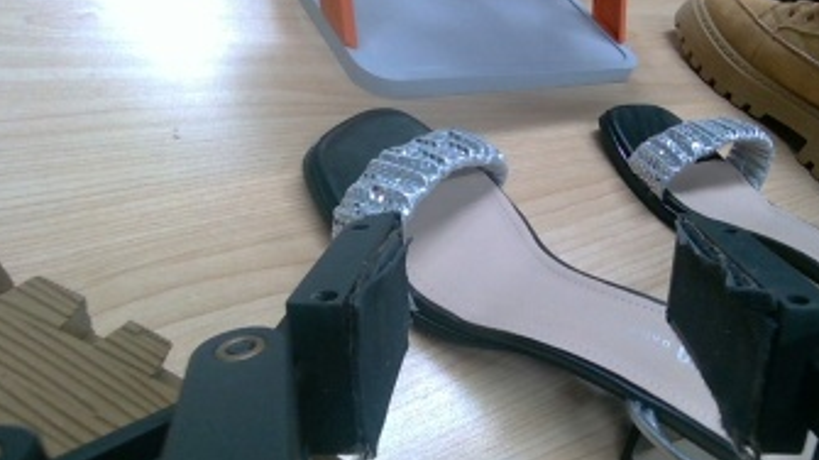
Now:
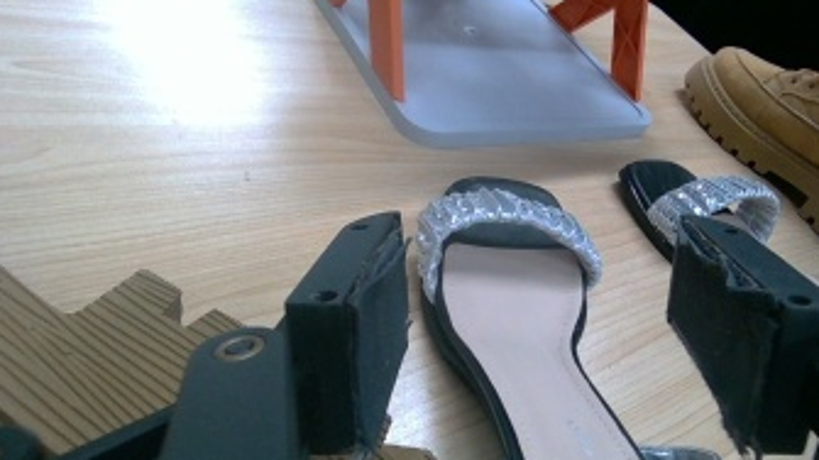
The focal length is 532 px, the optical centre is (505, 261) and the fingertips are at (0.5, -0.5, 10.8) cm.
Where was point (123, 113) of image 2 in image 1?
[29, 67]
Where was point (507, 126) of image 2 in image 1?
[476, 72]
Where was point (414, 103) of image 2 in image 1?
[373, 51]
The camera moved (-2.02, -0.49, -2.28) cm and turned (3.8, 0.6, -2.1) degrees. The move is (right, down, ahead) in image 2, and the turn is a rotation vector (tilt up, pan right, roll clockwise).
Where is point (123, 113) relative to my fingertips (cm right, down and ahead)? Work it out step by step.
Match in image 1: (29, 67)
Lens distortion: small
With the camera's turn undone = (29, 67) rotated by (-3.8, -0.6, 2.1) degrees = (37, 87)
Shift in x = 37 − 123 = -86 px
Pixels from centre = 37 − 505 = -468 px
Depth = (focal length × move right − pixels from centre × move ahead) / shift = (532 × (-2.02) − (-468) × (-2.28)) / (-86) = (-1074.64 − 1067.04) / (-86) = -2141.68 / (-86) = 24.9 cm
Right of the camera ≈ -18.1 cm
Down from the camera ≈ -7.0 cm
From the fingertips = (right, down, depth) − fingertips = (-18.1, -7.0, 24.9) − (0.5, -0.5, 10.8) = (-18.6, -6.5, 14.1) cm
Between the fingers? no
